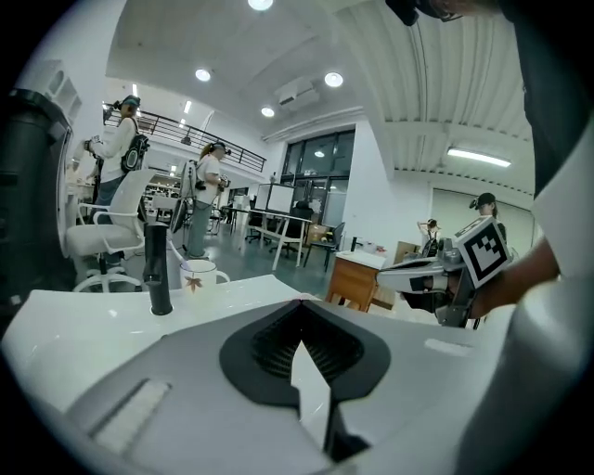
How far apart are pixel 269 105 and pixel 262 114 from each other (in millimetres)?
666

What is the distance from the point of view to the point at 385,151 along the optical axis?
2.218 m

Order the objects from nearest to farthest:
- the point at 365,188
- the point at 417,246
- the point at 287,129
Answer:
1. the point at 417,246
2. the point at 365,188
3. the point at 287,129

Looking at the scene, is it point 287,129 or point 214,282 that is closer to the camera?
point 214,282

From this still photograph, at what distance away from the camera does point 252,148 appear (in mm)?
5961

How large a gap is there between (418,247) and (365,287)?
3062mm

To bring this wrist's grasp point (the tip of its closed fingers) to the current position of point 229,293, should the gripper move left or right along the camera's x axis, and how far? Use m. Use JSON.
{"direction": "left", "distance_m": 0.186}

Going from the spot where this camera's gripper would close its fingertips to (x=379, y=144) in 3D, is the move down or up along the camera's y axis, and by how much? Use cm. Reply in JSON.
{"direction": "up", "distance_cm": 166.7}

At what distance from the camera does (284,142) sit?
587.2cm

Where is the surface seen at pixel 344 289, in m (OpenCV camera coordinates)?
(0.420, 0.501, 1.175)

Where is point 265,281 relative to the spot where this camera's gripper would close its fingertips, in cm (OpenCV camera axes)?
(-11.3, 10.3, 33.2)

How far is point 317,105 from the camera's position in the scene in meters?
4.251

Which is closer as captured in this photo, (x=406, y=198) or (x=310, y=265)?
(x=310, y=265)

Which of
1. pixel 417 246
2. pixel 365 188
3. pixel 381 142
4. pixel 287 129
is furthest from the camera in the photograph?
pixel 287 129

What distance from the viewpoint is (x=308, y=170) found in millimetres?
5503

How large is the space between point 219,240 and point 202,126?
204.27 inches

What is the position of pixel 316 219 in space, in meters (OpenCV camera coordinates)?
(0.673, -0.552, 5.171)

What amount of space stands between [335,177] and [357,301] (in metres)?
4.568

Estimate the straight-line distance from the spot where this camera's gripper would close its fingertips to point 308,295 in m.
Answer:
0.310

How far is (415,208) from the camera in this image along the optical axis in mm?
2962

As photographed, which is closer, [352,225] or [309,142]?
[352,225]

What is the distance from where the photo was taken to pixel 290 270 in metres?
1.947

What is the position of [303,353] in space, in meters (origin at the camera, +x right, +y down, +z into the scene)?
(0.009, 0.208, 0.202)

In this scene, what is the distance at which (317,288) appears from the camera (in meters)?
1.581

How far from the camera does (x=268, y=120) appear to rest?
5180 mm

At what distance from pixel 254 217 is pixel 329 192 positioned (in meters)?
3.013

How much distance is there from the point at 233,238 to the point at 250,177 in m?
3.966
